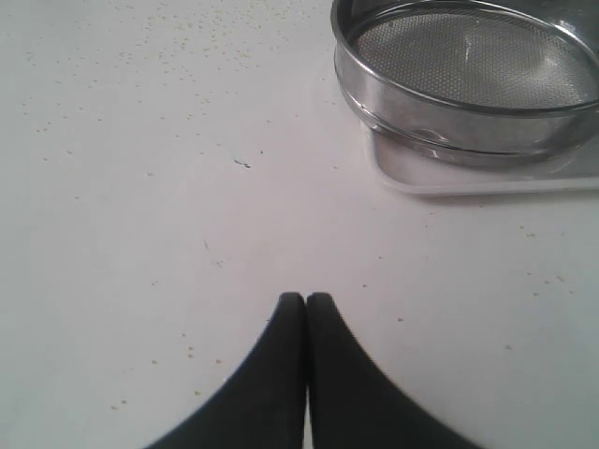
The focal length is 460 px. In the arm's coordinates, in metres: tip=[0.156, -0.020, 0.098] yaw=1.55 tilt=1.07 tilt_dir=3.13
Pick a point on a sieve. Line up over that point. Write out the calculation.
Sieve: pixel (479, 83)
Where the gripper would land: (305, 440)
Offset right in the image ≈ 0.128 m
Offset up in the image ≈ 0.235 m
Image right, in the arm's axes = (cos(yaw), sin(yaw)) = (cos(1.55), sin(1.55)) = (0.021, 1.000)
Image up, in the arm's axes = (-sin(yaw), cos(yaw)) = (-1.000, 0.021)
Move = offset right · image right + offset up · image up = 0.128 · (0.021, 1.000) + 0.235 · (-1.000, 0.021) = (-0.232, 0.133) m
Goal = tip + move = (0.156, -0.020) + (-0.232, 0.133) = (-0.076, 0.113) m
Length of the move = √((-0.232)² + 0.133²) = 0.267 m
Already lined up (within 0.02 m)? 0.267 ≥ 0.02, so no
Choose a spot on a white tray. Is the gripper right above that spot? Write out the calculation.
White tray: pixel (408, 172)
Where the gripper would land: (305, 440)
Offset right in the image ≈ 0.070 m
Offset up in the image ≈ 0.162 m
Image right, in the arm's axes = (cos(yaw), sin(yaw)) = (cos(1.55), sin(1.55)) = (0.021, 1.000)
Image up, in the arm's axes = (-sin(yaw), cos(yaw)) = (-1.000, 0.021)
Move = offset right · image right + offset up · image up = 0.070 · (0.021, 1.000) + 0.162 · (-1.000, 0.021) = (-0.161, 0.073) m
Goal = tip + move = (0.156, -0.020) + (-0.161, 0.073) = (-0.005, 0.053) m
Length of the move = √((-0.161)² + 0.073²) = 0.177 m
Lined up (within 0.02 m)? 0.177 ≥ 0.02, so no
